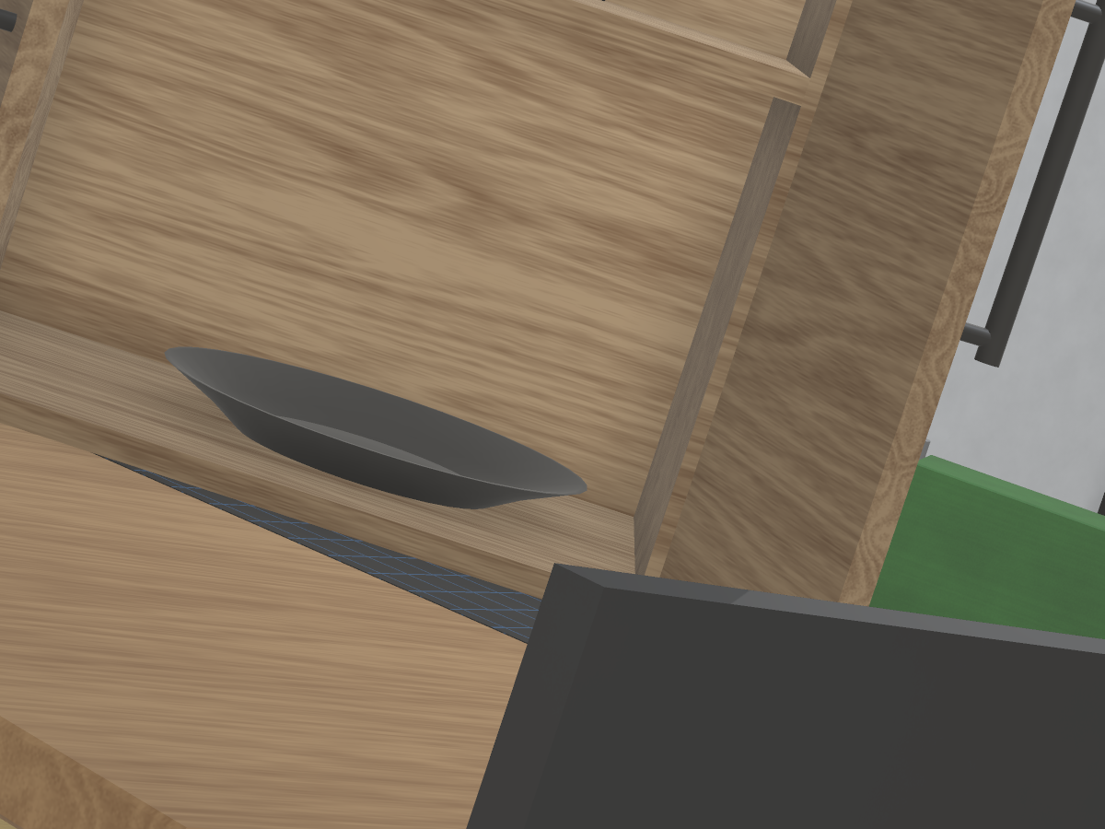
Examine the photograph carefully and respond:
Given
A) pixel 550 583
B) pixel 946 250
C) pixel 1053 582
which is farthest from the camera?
pixel 1053 582

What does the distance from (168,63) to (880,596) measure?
1.503ft

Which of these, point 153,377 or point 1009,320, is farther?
point 153,377

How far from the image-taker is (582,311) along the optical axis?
6.735 ft

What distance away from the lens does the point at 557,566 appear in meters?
1.11

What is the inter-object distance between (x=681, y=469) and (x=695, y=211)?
0.28 metres

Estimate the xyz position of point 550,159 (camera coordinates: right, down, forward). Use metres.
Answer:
(-0.001, -0.131, 2.044)

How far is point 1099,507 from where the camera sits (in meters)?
6.08

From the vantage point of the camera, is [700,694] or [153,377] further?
[153,377]

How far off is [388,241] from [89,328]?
162 mm

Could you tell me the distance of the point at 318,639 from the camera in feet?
5.10

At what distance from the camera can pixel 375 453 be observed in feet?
6.02

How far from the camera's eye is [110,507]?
168.8cm

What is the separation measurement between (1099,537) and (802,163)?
28.4 centimetres

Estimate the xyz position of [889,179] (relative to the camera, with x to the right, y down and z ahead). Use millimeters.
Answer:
(144, -100, 1690)

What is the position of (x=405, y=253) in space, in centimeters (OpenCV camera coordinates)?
(-7.6, -8.3, 205.1)

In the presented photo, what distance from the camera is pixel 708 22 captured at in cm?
203.4

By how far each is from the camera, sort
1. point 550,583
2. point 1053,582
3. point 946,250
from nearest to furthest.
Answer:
point 550,583, point 946,250, point 1053,582

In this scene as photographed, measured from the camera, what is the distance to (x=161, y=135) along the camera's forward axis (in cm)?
204.6

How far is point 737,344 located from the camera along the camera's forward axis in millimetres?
1793

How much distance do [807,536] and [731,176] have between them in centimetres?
40.7

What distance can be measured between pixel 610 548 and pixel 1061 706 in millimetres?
670

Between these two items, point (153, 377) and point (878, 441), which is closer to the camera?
point (878, 441)
